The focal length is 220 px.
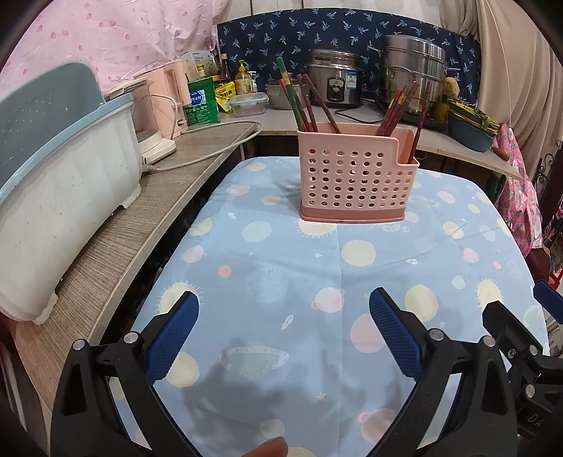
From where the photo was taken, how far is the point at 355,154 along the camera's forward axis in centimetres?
26.8

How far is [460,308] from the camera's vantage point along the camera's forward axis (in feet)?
0.667

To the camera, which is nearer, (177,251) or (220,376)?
(220,376)

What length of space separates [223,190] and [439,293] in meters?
0.427

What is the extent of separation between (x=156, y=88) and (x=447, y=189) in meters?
0.809

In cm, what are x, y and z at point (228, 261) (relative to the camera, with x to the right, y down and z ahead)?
(-7.7, 4.8, 30.0)

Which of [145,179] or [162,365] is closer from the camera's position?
[162,365]

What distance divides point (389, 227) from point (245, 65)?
1172 mm

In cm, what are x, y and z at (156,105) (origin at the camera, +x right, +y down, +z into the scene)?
(-36.0, -35.1, 47.0)

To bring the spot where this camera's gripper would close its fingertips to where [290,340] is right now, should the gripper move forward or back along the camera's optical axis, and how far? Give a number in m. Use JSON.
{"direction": "forward", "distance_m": 0.084}

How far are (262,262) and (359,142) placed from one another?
0.206 metres

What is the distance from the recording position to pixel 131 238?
0.257 metres

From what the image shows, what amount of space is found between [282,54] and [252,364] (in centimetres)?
125.4

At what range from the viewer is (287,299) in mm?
252

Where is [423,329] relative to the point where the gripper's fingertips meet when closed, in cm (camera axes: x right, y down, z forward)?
(5.8, 0.7, -6.3)

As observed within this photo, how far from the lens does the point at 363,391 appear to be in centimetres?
16.2

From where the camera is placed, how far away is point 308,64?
711 millimetres

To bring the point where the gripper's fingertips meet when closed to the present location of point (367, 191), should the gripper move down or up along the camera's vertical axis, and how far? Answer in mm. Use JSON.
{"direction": "up", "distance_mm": 89}

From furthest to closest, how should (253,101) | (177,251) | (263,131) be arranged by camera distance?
(253,101)
(263,131)
(177,251)

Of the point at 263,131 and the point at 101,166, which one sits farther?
the point at 263,131

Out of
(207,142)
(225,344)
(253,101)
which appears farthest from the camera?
(253,101)

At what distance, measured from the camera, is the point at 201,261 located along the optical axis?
0.304 metres

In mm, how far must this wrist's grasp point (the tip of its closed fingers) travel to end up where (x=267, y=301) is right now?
135

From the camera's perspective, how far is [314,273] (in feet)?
0.906

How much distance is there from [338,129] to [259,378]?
0.341 metres

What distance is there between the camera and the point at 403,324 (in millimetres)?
74

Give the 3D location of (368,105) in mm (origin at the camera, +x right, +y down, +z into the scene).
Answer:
(413, -586, 861)
